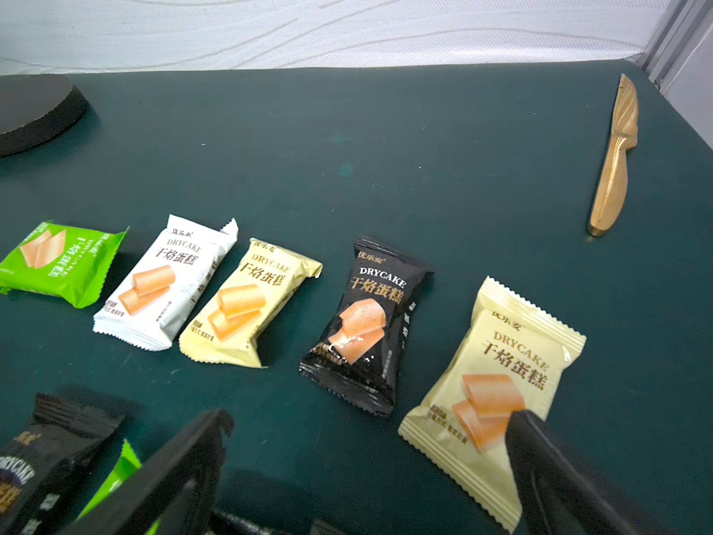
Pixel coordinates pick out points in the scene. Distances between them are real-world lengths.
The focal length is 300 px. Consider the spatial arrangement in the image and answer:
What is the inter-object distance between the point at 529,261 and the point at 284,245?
0.575 feet

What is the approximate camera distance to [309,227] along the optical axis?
0.234m

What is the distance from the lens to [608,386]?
16.3cm

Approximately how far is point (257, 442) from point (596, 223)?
263mm

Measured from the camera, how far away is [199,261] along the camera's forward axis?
20.2 centimetres

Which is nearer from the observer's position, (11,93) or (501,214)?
(501,214)

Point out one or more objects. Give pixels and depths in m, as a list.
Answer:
- pale yellow packet [493,384]: 0.157 m

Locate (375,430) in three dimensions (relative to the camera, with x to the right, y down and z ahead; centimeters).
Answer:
(1.0, 7.6, 15.2)

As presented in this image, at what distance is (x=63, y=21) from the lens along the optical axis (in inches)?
14.60

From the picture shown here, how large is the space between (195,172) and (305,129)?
11.7cm

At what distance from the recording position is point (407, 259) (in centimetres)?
19.7

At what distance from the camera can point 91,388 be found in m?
0.168

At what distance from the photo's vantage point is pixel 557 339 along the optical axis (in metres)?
0.175

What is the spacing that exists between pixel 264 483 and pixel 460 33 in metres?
0.451

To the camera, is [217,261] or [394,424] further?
[217,261]

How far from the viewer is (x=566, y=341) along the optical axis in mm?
175

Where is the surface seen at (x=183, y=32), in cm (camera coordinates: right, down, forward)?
(-21.9, -27.7, 37.2)
